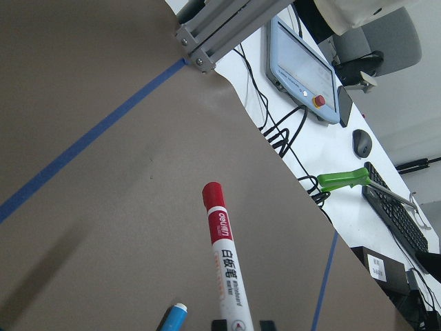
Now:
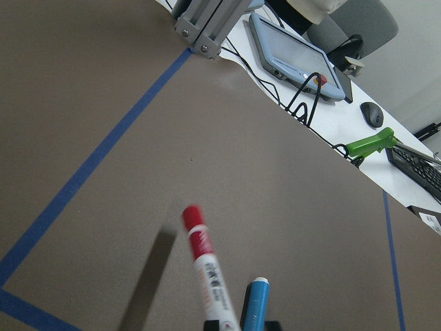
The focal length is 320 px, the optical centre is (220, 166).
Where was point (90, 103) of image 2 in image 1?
[64, 107]
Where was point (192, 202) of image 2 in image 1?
[139, 221]
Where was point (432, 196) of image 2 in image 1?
[392, 235]
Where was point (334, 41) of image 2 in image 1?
[357, 51]
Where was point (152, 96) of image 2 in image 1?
[130, 107]
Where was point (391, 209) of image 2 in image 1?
[336, 251]
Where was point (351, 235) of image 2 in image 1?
[286, 272]
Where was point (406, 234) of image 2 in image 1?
[342, 277]
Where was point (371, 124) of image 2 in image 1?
[357, 153]
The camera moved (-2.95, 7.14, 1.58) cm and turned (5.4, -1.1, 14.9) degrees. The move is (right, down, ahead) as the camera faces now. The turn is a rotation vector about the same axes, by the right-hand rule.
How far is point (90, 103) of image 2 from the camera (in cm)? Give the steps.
Same point in image 1: (64, 107)
Lens distortion: small
Corrected for the turn = (64, 107) rotated by (-5.4, 1.1, -14.9) degrees = (67, 178)
Disparity in y = 178 − 103 = 75 px
Pixels from centre = 178 − 166 = 12 px
Depth = (focal length × move down − pixels from centre × move ahead) ÷ disparity = (320 × 7.14 − 12 × 1.58) ÷ 75 = (2284.8 − 18.96) ÷ 75 = 2265.84 ÷ 75 = 30.2 cm
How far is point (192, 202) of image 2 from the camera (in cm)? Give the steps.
Same point in image 1: (139, 221)
Lens distortion: small
Corrected for the turn = (139, 221) rotated by (-5.4, 1.1, -14.9) degrees = (165, 271)
Disparity in y = 271 − 202 = 69 px
Pixels from centre = 271 − 166 = 105 px
Depth = (focal length × move down − pixels from centre × move ahead) ÷ disparity = (320 × 7.14 − 105 × 1.58) ÷ 69 = (2284.8 − 165.9) ÷ 69 = 2118.9 ÷ 69 = 30.7 cm
